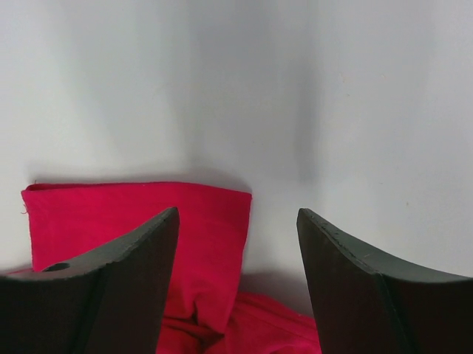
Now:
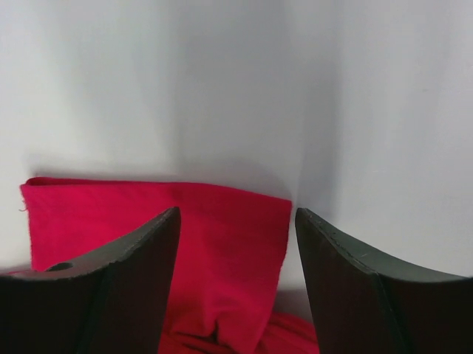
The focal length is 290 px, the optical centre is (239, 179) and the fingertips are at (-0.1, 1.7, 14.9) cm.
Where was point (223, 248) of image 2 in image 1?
[194, 235]
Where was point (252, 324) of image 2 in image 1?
[222, 303]
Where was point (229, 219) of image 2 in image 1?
[199, 210]
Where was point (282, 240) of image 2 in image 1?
[244, 227]
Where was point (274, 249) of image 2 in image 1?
[238, 236]
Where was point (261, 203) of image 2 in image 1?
[225, 195]
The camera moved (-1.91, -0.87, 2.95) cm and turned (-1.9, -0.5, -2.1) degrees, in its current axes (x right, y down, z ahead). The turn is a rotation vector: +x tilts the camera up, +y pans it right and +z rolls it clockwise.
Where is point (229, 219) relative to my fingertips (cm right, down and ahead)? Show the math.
Match in image 1: (199, 210)
Lens distortion: small
With the camera's turn undone = (199, 210) rotated by (1.9, 0.5, 2.1) degrees = (201, 199)
Parallax in x = 201 − 229 = -28 px
Pixels from centre = 201 − 239 = -38 px
Depth = (focal length × move right − pixels from centre × move ahead) / parallax = (290 × (-1.91) − (-38) × 2.95) / (-28) = (-553.9 − (-112.1)) / (-28) = -441.8 / (-28) = 15.8 cm
Right of the camera = (x − centre x) × depth / focal length = (229 − 239) × 15.8 / 290 = -0.5 cm
Down from the camera = (y − centre y) × depth / focal length = (219 − 179) × 15.8 / 290 = 2.2 cm
From the fingertips = (right, down, depth) − fingertips = (-0.5, 2.2, 15.8) − (-0.1, 1.7, 14.9) = (-0.4, 0.5, 0.9) cm
If I closed now, would that point be between the fingertips? yes
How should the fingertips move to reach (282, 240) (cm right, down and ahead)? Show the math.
Match in image 1: (244, 227)
Lens distortion: small
With the camera's turn undone = (244, 227) rotated by (1.9, 0.5, 2.1) degrees = (245, 217)
Parallax in x = 245 − 282 = -37 px
Pixels from centre = 245 − 239 = 6 px
Depth = (focal length × move right − pixels from centre × move ahead) / parallax = (290 × (-1.91) − 6 × 2.95) / (-37) = (-553.9 − 17.7) / (-37) = -571.6 / (-37) = 15.4 cm
Right of the camera = (x − centre x) × depth / focal length = (282 − 239) × 15.4 / 290 = 2.3 cm
Down from the camera = (y − centre y) × depth / focal length = (240 − 179) × 15.4 / 290 = 3.2 cm
From the fingertips = (right, down, depth) − fingertips = (2.3, 3.2, 15.4) − (-0.1, 1.7, 14.9) = (2.4, 1.5, 0.5) cm
If I closed now, would that point be between the fingertips? maybe
